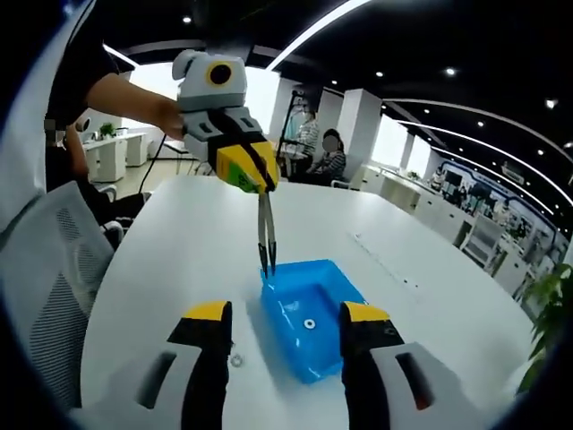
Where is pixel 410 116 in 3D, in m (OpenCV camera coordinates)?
(3.403, -2.845, 3.845)

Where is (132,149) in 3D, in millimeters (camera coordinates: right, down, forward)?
(-3247, -1466, 2788)

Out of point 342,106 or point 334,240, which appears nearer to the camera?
point 334,240

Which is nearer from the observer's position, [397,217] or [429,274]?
[429,274]

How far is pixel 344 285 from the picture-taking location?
0.859 feet

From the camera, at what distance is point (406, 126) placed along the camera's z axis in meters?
4.656

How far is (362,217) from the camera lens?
0.676m

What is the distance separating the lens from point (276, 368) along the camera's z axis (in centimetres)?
16.5

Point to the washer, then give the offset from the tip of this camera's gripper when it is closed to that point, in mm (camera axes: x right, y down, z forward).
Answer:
[309,324], offset (26, 85, 106)

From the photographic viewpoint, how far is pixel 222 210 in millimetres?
495

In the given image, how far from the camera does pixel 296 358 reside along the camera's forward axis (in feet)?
0.531

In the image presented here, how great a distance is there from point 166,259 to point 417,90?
4.281 metres

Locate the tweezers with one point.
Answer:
[267, 228]

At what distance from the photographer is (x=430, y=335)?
8.44 inches

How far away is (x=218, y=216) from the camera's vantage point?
0.458 meters

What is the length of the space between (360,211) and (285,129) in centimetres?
147.5

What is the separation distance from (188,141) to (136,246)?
0.886ft

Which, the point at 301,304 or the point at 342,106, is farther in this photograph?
the point at 342,106

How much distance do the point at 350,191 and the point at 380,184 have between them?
2.264 m

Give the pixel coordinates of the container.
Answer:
(333,363)
